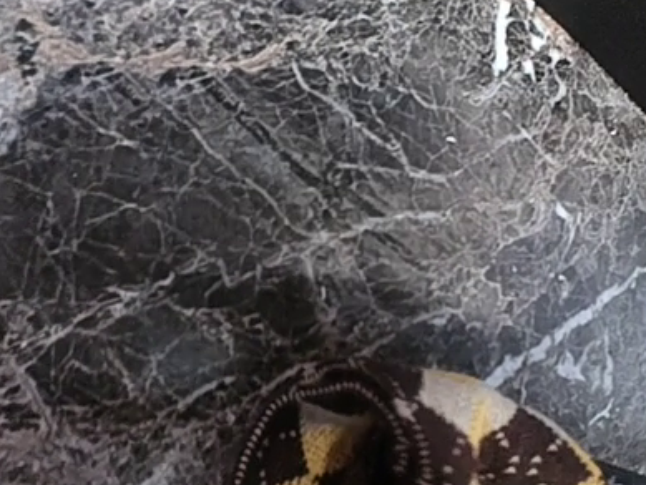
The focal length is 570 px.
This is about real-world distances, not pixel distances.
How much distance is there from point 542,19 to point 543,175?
0.053 meters

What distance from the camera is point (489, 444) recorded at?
0.115 meters

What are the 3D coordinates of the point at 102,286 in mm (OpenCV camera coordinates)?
(-44, 8, 108)

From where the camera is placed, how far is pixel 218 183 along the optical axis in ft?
0.391

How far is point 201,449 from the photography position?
4.69 inches

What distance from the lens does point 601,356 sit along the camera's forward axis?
0.196m

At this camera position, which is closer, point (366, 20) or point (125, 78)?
point (125, 78)

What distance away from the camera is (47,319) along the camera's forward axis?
0.335 ft

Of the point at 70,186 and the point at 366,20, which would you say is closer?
the point at 70,186

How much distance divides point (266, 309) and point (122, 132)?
5.0 cm

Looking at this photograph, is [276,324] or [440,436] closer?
[440,436]

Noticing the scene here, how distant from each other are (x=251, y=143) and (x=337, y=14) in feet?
0.130

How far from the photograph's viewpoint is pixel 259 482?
11.5cm

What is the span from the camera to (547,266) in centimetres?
17.5

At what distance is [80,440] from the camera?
0.346ft

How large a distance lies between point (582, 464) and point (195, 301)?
0.319ft

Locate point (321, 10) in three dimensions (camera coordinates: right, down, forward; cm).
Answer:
(-0.1, -5.5, 12.9)

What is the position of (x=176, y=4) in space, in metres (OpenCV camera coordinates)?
(-0.031, -0.051, 0.112)

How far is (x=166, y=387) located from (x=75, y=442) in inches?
0.91

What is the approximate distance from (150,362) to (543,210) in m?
0.127

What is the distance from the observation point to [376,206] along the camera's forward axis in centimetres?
13.9
